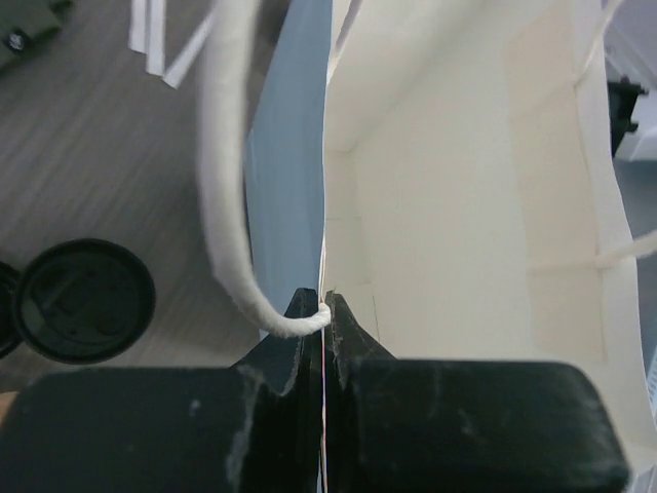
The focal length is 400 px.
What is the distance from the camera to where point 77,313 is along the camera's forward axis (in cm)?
27.3

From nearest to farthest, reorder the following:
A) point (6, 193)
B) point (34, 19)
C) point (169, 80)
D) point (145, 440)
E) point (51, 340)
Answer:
point (145, 440)
point (51, 340)
point (34, 19)
point (6, 193)
point (169, 80)

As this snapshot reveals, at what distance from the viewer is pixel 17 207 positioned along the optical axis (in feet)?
1.131

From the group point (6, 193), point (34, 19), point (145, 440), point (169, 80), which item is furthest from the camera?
point (169, 80)

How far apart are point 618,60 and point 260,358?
83.5 centimetres

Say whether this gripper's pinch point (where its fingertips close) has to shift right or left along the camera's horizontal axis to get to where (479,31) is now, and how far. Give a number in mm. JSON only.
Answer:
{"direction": "right", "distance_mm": 80}

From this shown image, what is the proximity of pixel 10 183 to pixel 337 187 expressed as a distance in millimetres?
281

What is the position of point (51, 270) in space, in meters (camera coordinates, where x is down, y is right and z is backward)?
(0.015, -0.185, -0.265)

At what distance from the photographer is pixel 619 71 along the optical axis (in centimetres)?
66.5

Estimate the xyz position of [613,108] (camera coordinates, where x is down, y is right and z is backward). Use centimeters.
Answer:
(-15.5, 31.3, -44.0)

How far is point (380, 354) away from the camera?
0.282 feet

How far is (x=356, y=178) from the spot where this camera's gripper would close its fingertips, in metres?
0.219

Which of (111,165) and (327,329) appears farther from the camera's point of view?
(111,165)

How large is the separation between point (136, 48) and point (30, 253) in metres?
0.213

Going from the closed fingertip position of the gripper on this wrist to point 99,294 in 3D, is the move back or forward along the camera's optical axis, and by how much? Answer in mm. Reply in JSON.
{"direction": "forward", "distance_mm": 129}

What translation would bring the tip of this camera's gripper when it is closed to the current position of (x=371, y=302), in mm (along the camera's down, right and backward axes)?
(27, 38, -188)

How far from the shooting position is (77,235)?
0.362m

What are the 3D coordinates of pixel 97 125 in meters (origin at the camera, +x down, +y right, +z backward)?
(-0.114, -0.216, -0.371)

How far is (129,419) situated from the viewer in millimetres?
31

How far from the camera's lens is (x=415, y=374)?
3.4 cm

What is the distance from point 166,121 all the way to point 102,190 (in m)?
0.091

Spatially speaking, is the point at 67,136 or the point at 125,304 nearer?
the point at 125,304

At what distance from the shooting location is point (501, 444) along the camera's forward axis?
0.030m

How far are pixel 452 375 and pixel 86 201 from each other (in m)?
0.409

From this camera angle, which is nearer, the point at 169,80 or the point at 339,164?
the point at 339,164

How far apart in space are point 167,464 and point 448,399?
2.2 centimetres

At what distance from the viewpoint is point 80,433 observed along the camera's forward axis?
0.030 m
